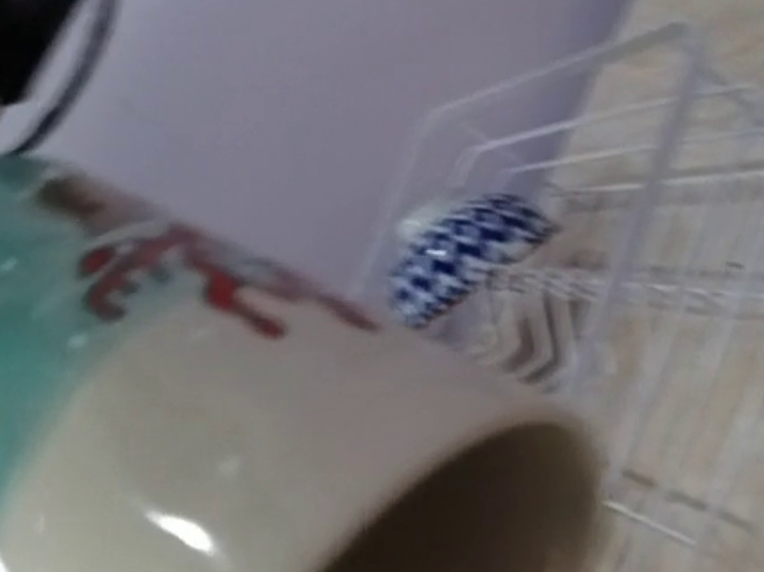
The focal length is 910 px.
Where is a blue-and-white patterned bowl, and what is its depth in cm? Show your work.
Location: (489, 231)
Edge pixels: (391, 294), (527, 201)
Size in the image = sqrt((527 - 391)**2 + (294 - 201)**2) = 165 px
Real size ~ 9.6 cm
Depth = focal length * real size / size in the image = 910 * 9.6 / 165 = 52.9 cm
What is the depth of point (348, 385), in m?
0.107
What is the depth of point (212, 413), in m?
0.104
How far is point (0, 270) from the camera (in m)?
0.136
